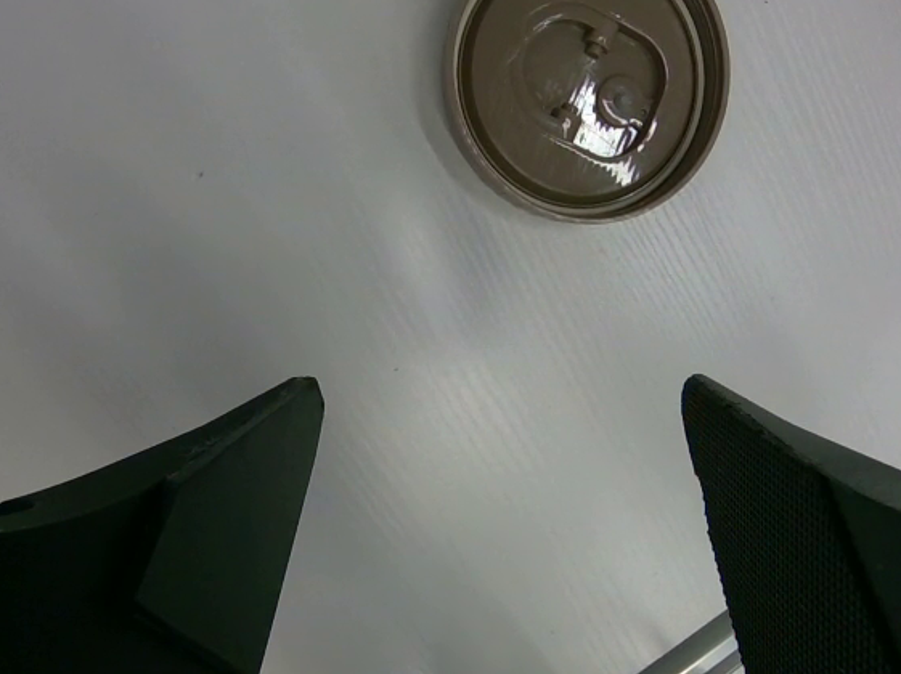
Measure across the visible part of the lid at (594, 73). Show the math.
Physical span ≈ 11.5 cm
Opposite edges: (447, 73), (726, 73)
Apparent span = 726 - 447 = 279 px
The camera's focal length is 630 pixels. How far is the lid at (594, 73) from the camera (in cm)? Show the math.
Distance = focal length · physical span / apparent span = 630 · 11.5 / 279 = 26.0 cm
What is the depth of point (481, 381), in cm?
26.5
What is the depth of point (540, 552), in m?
0.283
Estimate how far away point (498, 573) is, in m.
0.279
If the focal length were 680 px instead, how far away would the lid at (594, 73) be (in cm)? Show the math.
Distance = focal length · physical span / apparent span = 680 · 11.5 / 279 = 28.0 cm
